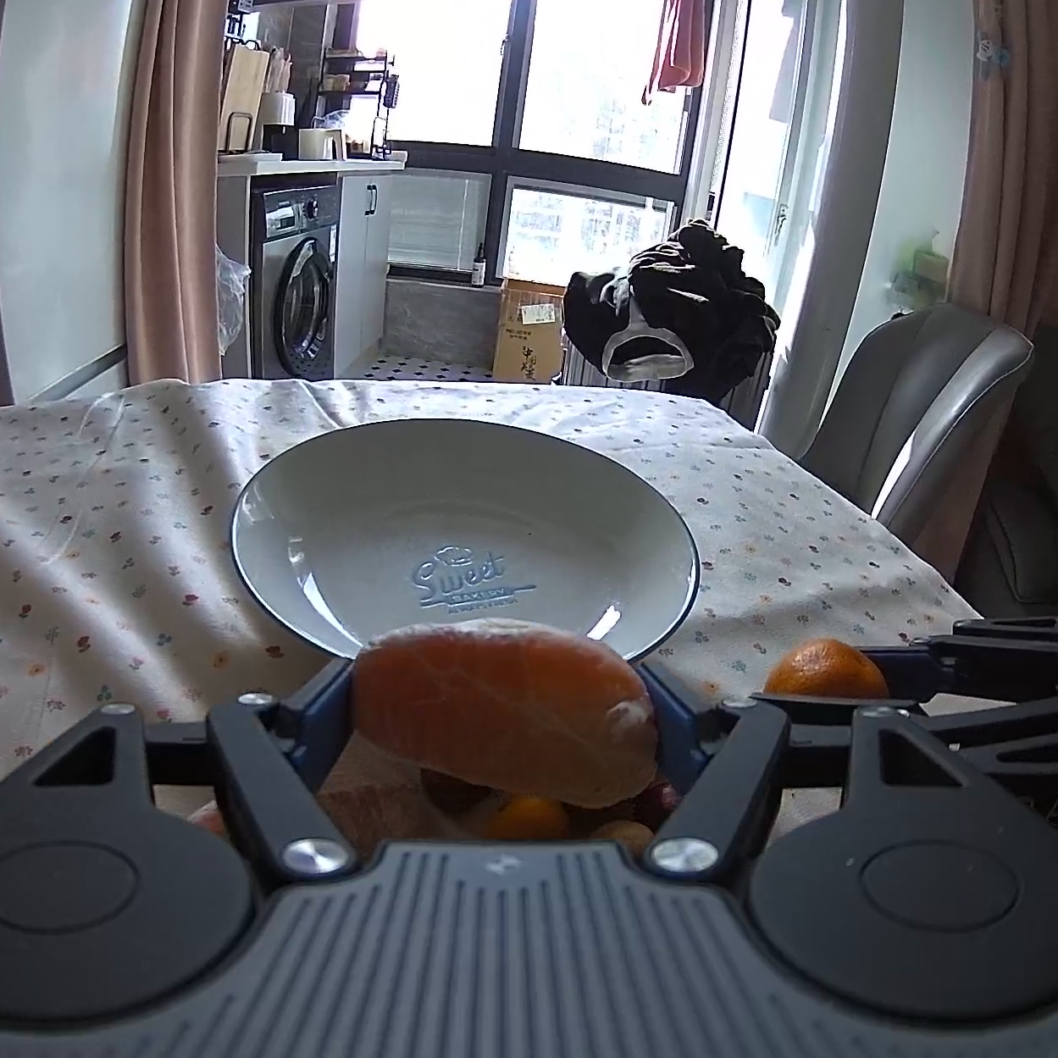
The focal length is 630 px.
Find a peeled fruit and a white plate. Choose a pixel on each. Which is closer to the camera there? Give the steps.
Peeled fruit: at (518, 707), depth ~ 12.4 cm
White plate: at (363, 532), depth ~ 30.7 cm
Compare the depths: 12.4 < 30.7
Closer to the camera: peeled fruit
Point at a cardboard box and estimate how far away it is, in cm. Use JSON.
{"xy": [529, 352], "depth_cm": 246.2}
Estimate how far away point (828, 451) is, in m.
1.200
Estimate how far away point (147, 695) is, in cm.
20.4
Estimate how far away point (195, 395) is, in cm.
42.0
